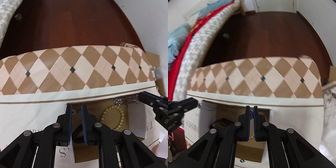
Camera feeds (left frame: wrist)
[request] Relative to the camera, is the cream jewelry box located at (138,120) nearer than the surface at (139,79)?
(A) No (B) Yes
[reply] B
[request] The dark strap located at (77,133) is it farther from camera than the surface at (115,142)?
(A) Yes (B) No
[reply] A
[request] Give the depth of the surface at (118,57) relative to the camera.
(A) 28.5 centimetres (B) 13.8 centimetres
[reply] A
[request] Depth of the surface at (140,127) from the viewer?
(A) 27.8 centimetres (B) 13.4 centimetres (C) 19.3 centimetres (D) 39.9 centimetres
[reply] C
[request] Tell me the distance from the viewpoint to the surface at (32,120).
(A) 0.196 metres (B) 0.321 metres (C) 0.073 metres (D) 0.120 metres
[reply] A
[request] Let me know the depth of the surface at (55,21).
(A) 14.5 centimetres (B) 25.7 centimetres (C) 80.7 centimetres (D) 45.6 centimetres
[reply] C
